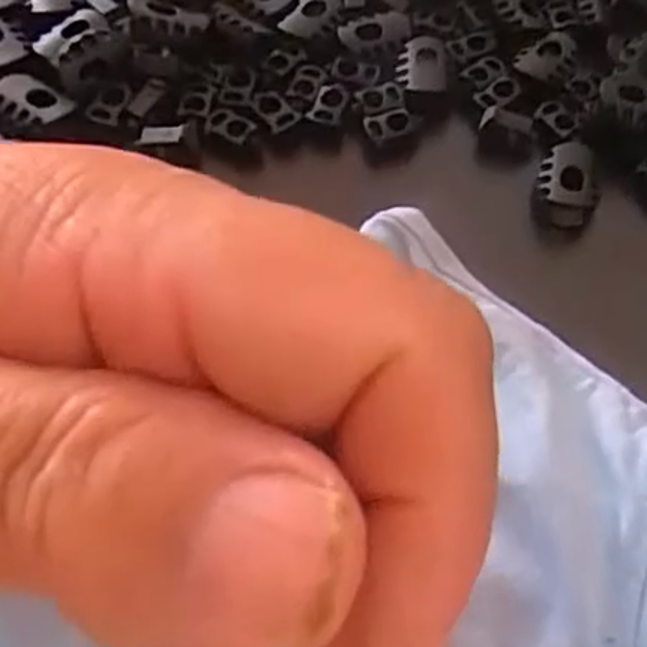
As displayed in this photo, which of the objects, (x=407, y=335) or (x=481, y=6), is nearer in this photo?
(x=407, y=335)

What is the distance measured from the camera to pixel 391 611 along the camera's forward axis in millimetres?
85

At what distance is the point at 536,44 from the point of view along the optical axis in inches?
9.64

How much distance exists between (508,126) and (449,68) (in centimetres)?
2.8

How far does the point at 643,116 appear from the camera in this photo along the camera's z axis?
0.727 feet

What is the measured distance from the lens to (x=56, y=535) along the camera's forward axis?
82mm

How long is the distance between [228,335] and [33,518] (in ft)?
0.08

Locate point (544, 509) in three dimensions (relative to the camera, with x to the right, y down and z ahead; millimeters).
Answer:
(45, 38, 172)

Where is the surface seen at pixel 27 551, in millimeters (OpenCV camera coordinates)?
(-27, 21, 83)

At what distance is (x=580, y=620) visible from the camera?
0.17 metres

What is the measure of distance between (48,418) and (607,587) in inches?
4.93

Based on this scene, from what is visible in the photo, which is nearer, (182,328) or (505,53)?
(182,328)

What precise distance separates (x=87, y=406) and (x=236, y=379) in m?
0.01

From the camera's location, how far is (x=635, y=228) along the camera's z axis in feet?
0.74

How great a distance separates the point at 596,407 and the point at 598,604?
0.146 feet

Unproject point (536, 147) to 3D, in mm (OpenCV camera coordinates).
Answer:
(60, -49, 232)

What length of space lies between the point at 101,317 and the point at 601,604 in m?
0.12

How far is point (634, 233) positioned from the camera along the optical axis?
0.23 meters

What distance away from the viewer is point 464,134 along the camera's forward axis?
245 mm

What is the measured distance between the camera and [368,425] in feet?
0.27
